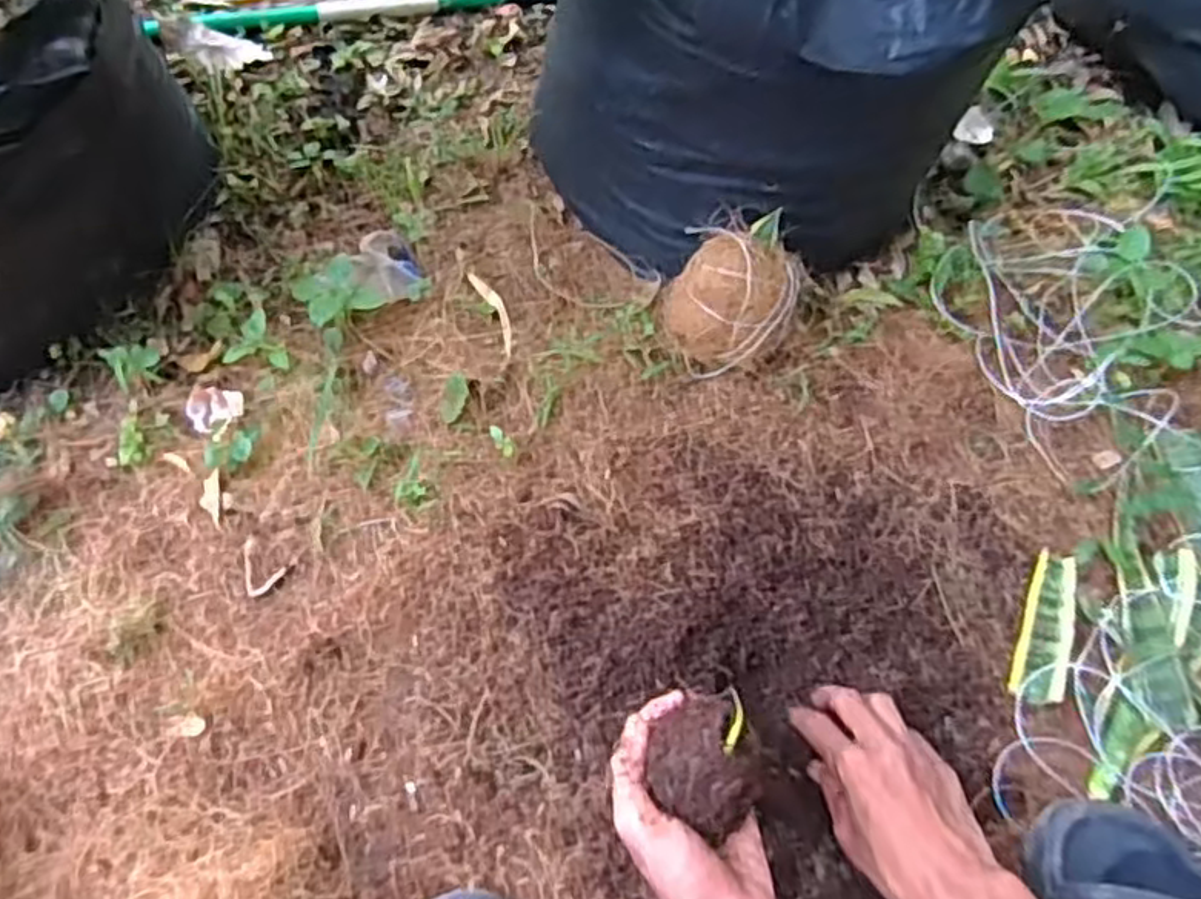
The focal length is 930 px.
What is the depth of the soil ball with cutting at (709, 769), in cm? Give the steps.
Opposite edges: (712, 694), (712, 847)
Physical span ≈ 7.4 cm
Apparent span = 847 - 694 = 153 px
Depth = focal length × physical span / apparent span = 930 × 7.4 / 153 = 45.0 cm
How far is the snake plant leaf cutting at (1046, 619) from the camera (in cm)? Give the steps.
Opposite edges: (1063, 557), (1032, 707)
Physical span ≈ 10.3 cm
Apparent span = √((1063 - 1032)² + (707 - 557)²) = 153 px
Depth = focal length × physical span / apparent span = 930 × 10.3 / 153 = 62.6 cm
